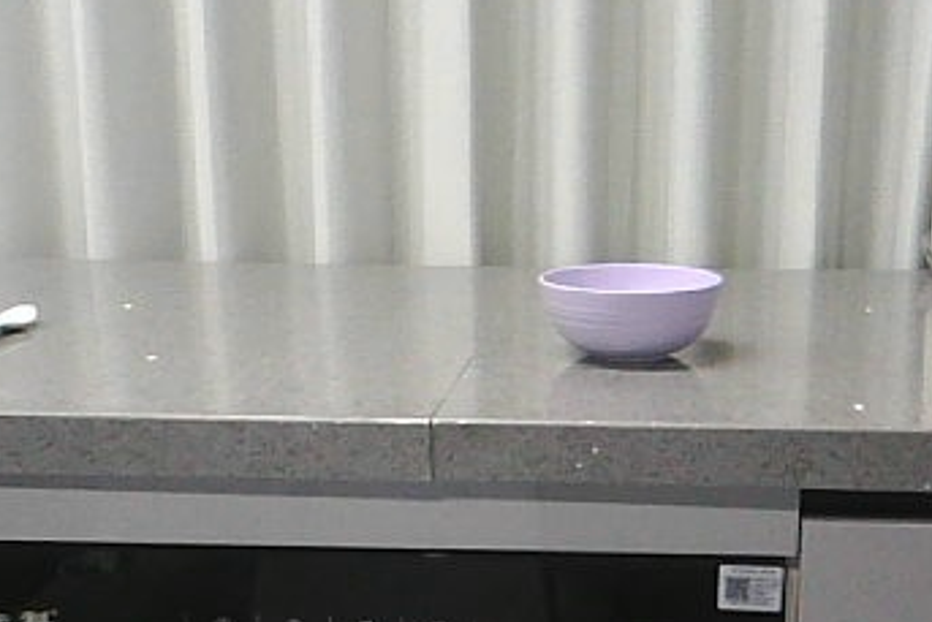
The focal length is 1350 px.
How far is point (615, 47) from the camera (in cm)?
136.8
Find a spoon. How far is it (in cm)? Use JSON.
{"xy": [17, 316], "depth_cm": 106.0}
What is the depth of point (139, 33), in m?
1.408
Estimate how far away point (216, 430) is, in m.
0.814
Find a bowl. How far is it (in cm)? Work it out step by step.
Pixel: (615, 311)
Edge pixels: (547, 313), (710, 313)
Size in pixels = 710 - 547 = 163 px
Real size ~ 11.4 cm
Distance = focal length * real size / size in pixels = 1350 * 11.4 / 163 = 94.4 cm
